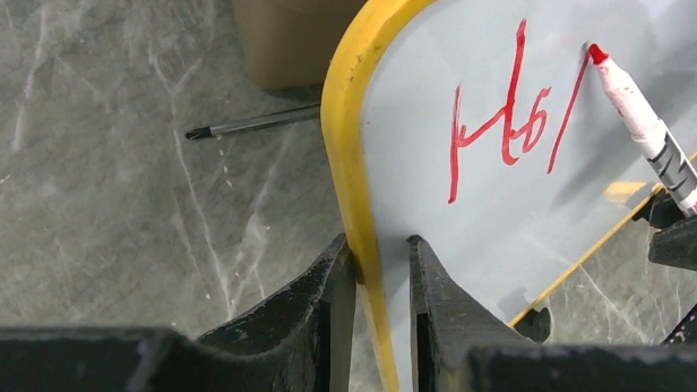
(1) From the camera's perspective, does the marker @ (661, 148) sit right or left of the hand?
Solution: right
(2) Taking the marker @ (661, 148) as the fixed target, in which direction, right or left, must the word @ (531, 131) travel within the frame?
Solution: right
